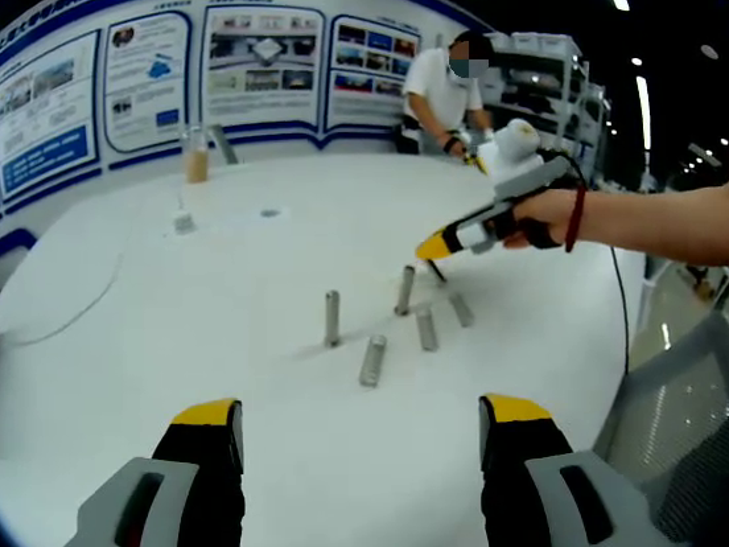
[INFO] distance the spot at pixel column 141, row 101 to the spot at pixel column 377, row 259 (feet): 6.9
[INFO] the spot at pixel column 484, row 128 compared to the spot at pixel column 377, row 259, nearer: spot at pixel column 377, row 259
[INFO] the spot at pixel column 366, row 423 / the spot at pixel column 251, row 391 distance (feet): 0.3
